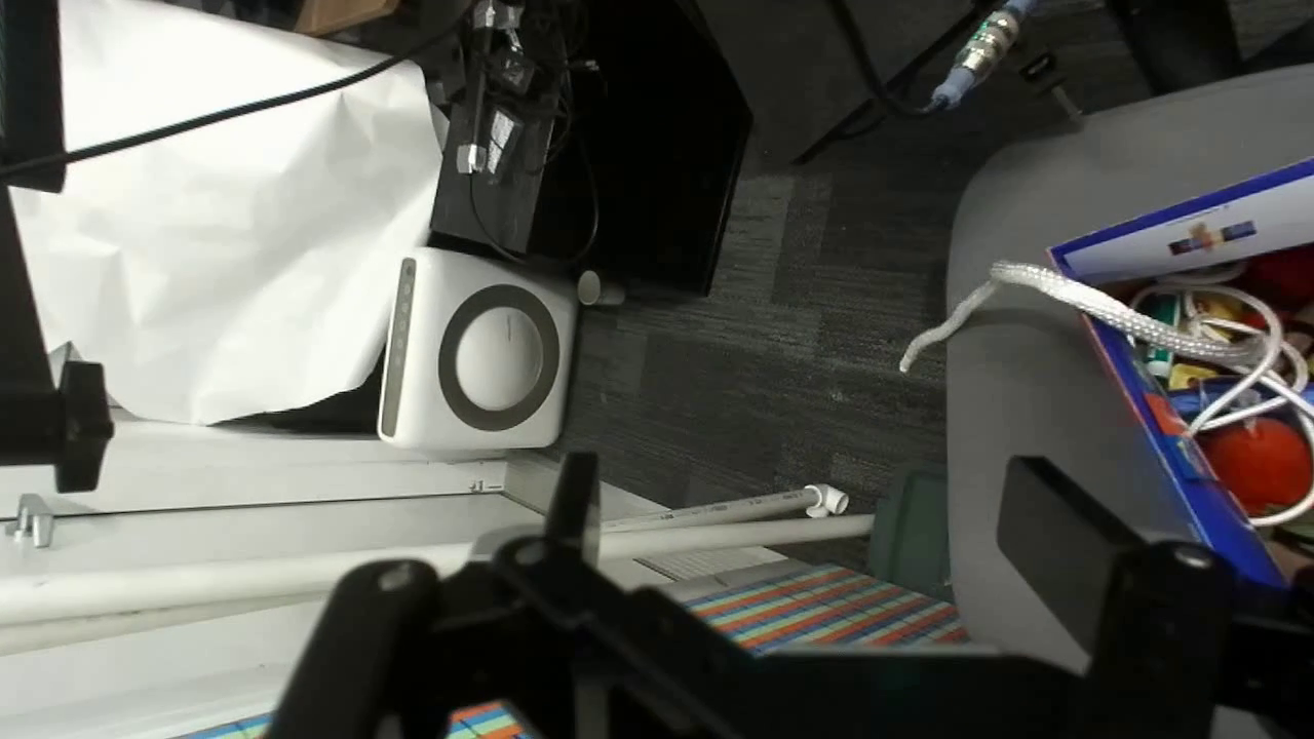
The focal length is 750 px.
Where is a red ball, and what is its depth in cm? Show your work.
Pixel: (1257, 453)
Endpoints: (1246, 422), (1274, 505)
Size in the image = √((1274 - 1246)² + (505 - 422)²) = 88 px
Actual size ≈ 5.8 cm
Distance from the camera = focal length × actual size / size in the image = 750 × 5.8 / 88 = 49.4 cm
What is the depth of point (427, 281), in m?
1.624
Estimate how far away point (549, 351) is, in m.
1.921
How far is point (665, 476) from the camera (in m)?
1.767
